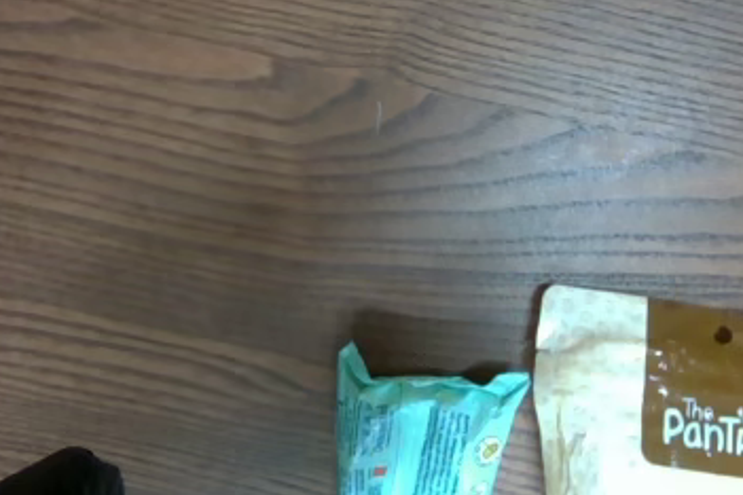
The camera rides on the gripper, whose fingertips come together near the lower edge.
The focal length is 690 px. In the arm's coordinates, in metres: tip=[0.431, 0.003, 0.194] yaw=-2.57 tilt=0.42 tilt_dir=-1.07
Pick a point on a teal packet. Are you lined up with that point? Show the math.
Teal packet: at (422, 426)
Going straight down, the gripper lands at: (422, 308)
Gap right in the picture ≈ 0.000 m
Gap up in the picture ≈ -0.043 m
Picture right, in the arm's axes = (cos(yaw), sin(yaw)) = (cos(-2.57), sin(-2.57)) = (-0.841, -0.541)
Picture up, in the arm's axes = (-sin(yaw), cos(yaw)) = (0.541, -0.841)
Move = gap right · picture right + gap up · picture up = 0.000 · (-0.841, -0.541) + (-0.043) · (0.541, -0.841) = (-0.023, 0.036) m
Target = tip + move = (0.431, 0.003) + (-0.023, 0.036) = (0.408, 0.039) m
Length of the move = √((-0.023)² + 0.036²) = 0.043 m
Lined up (within 0.02 m)? 0.043 ≥ 0.02, so no
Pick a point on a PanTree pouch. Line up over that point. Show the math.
PanTree pouch: at (689, 394)
Going straight down, the gripper lands at: (422, 308)
Gap right in the picture ≈ 0.106 m
Gap up in the picture ≈ -0.031 m
Picture right, in the arm's axes = (cos(yaw), sin(yaw)) = (cos(-2.57), sin(-2.57)) = (-0.841, -0.541)
Picture up, in the arm's axes = (-sin(yaw), cos(yaw)) = (0.541, -0.841)
Move = gap right · picture right + gap up · picture up = 0.106 · (-0.841, -0.541) + (-0.031) · (0.541, -0.841) = (-0.106, -0.031) m
Target = tip + move = (0.431, 0.003) + (-0.106, -0.031) = (0.325, -0.028) m
Length of the move = √((-0.106)² + (-0.031)²) = 0.110 m
Lined up already (within 0.02 m)? 0.110 ≥ 0.02, so no
